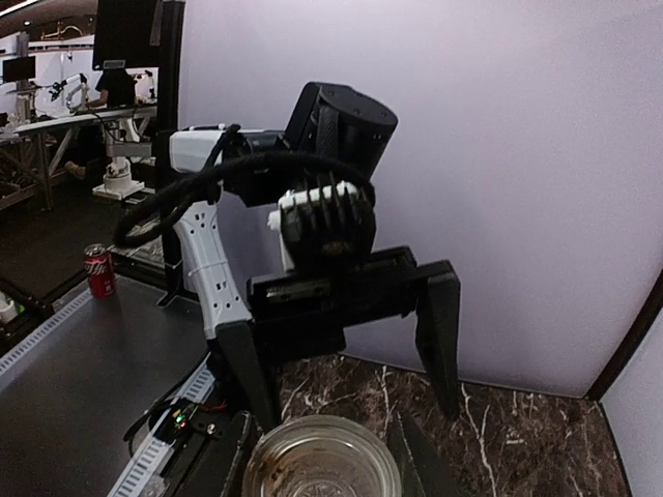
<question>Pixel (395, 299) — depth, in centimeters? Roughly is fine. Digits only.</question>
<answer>20</answer>
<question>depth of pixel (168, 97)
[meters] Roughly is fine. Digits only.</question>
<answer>0.56</answer>
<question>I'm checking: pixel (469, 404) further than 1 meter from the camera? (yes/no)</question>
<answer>no</answer>
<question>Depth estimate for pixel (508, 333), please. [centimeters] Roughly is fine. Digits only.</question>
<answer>62</answer>
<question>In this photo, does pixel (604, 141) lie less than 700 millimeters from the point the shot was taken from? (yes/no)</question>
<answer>yes</answer>
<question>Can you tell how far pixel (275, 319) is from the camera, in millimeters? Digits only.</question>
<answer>207</answer>
